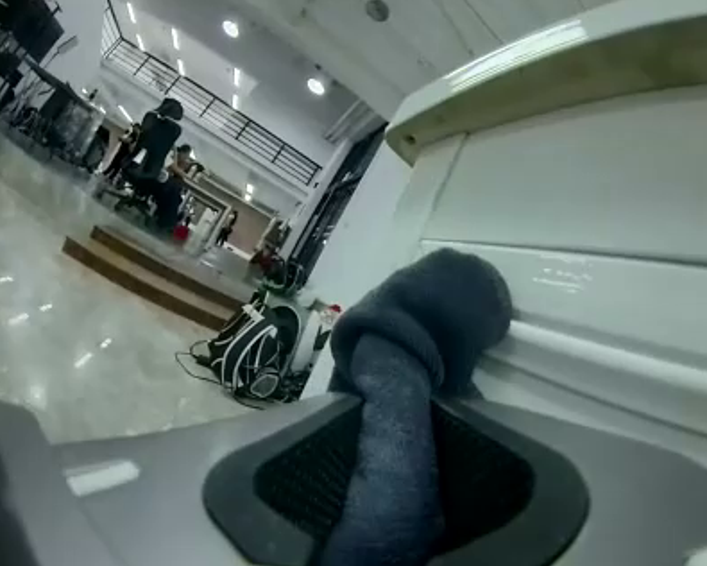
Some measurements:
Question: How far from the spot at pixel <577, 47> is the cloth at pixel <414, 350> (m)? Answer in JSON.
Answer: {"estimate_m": 0.157}

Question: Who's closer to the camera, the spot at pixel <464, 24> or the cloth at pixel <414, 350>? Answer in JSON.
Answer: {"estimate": "cloth at pixel <414, 350>"}

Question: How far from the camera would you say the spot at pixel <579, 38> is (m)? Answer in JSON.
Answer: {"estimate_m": 0.067}

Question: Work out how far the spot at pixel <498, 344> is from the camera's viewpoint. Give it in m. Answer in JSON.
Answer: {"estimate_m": 0.094}

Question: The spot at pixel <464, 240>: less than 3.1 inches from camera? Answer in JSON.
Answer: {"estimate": false}

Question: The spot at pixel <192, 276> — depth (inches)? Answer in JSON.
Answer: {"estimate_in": 71.9}

